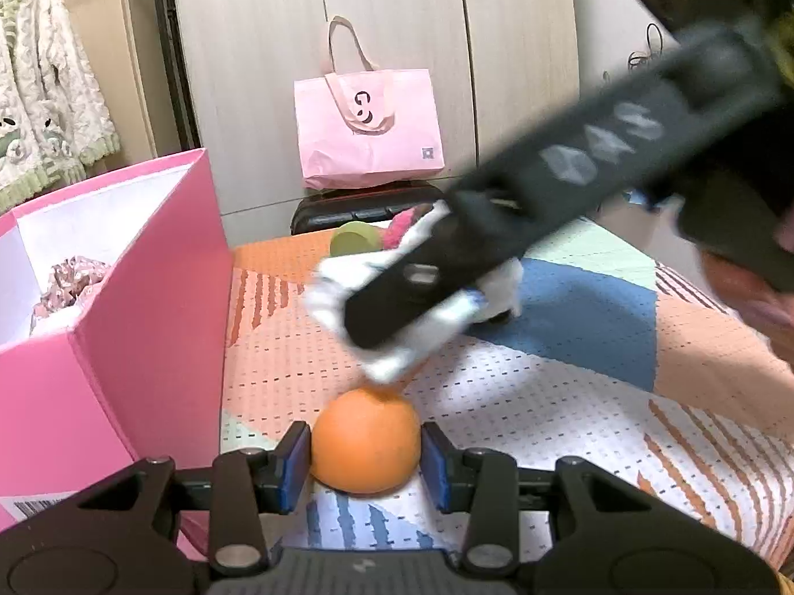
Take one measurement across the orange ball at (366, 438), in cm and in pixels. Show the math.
True size: about 3.9 cm
Edge pixels: (366, 387), (366, 494)
Apparent size = 494 - 387 = 107 px
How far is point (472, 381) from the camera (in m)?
0.215
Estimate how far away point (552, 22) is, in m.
0.853
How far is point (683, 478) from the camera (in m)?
0.140
